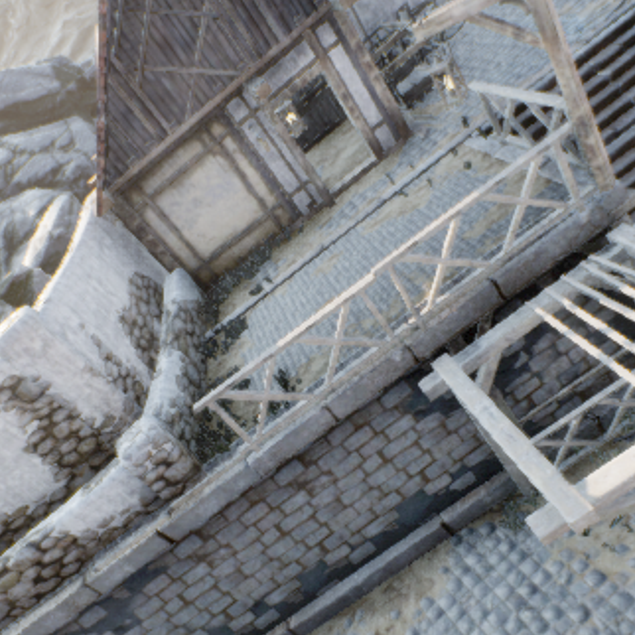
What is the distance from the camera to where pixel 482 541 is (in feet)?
31.5

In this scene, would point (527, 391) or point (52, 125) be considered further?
point (52, 125)

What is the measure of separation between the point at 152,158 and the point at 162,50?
1.86 m

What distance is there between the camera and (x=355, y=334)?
32.1 feet

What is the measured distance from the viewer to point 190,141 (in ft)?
42.6

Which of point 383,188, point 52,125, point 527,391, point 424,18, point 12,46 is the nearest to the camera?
point 424,18

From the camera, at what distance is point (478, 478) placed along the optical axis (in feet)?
32.5

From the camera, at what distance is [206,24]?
12.1 meters

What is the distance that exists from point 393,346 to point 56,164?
71.5 feet

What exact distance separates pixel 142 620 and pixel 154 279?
6926 millimetres

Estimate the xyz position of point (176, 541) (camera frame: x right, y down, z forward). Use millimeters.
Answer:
(-2194, 3512, 9388)

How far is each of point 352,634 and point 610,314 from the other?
20.9 feet

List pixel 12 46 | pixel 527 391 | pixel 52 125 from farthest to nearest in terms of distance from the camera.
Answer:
pixel 12 46
pixel 52 125
pixel 527 391

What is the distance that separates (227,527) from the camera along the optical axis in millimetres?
9461

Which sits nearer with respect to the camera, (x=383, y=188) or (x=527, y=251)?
(x=527, y=251)

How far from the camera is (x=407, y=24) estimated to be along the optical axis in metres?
16.3

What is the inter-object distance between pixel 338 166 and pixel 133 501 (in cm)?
949

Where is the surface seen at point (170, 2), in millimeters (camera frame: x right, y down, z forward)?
(-2567, -5351, 11808)

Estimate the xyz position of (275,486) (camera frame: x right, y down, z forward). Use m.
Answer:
(-0.65, 2.62, 9.40)

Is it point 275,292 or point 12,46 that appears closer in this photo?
point 275,292

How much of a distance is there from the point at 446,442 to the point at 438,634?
9.37ft

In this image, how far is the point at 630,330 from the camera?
9602mm

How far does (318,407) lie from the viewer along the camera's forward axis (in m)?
8.95
